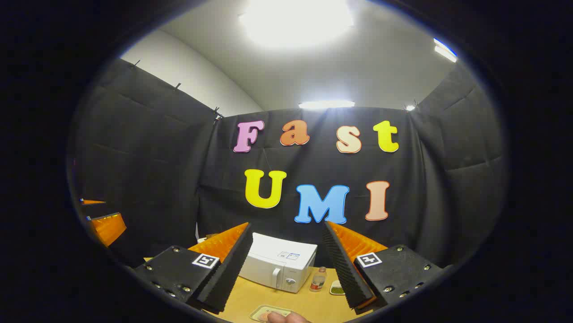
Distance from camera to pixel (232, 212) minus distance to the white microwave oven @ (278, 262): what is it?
around 51 cm

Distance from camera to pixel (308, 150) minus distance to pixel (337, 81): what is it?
around -114 cm

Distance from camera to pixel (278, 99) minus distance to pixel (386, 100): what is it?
around 83 cm

